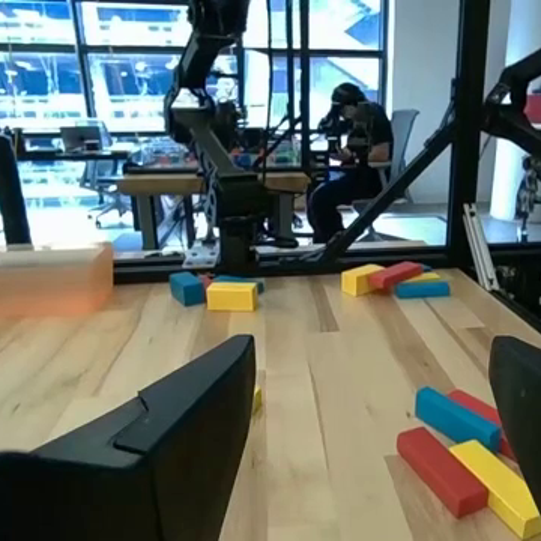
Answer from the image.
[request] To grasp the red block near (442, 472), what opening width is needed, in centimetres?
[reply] 2.6cm, roughly.
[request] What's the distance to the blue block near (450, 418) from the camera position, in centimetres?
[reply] It's roughly 38.0cm from the lens.
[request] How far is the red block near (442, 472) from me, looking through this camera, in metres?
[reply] The red block near (442, 472) sits about 0.325m away.
